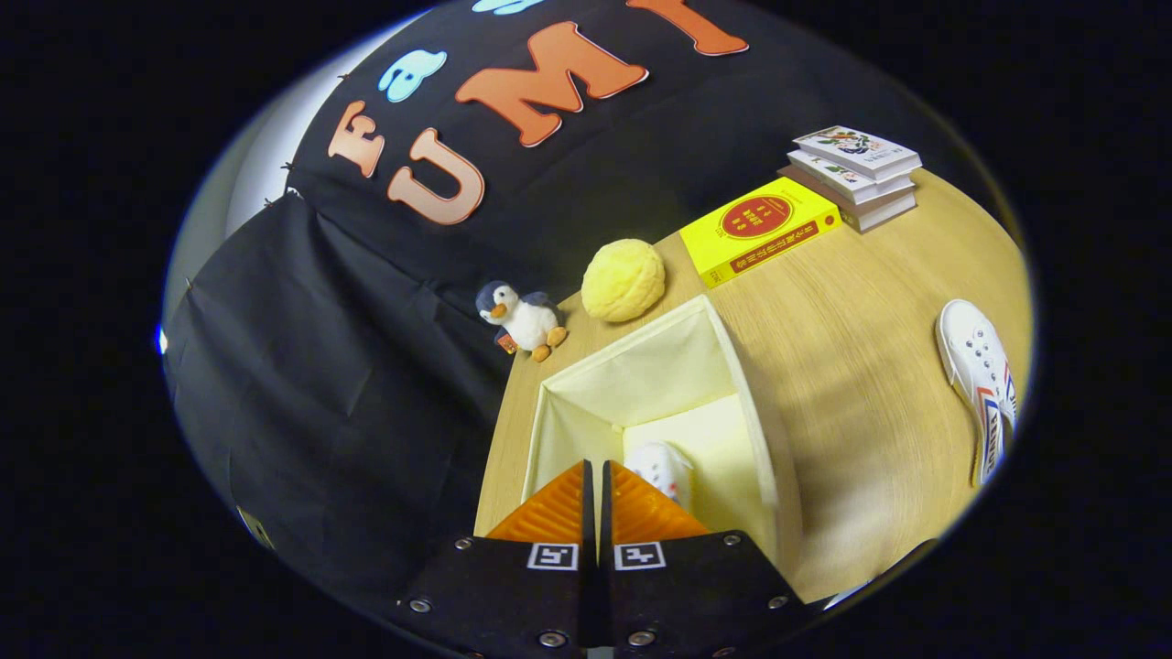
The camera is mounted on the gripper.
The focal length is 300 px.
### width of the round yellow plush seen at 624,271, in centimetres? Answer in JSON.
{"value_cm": 14.0}

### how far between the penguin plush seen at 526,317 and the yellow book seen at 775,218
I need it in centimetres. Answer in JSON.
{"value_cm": 53.7}

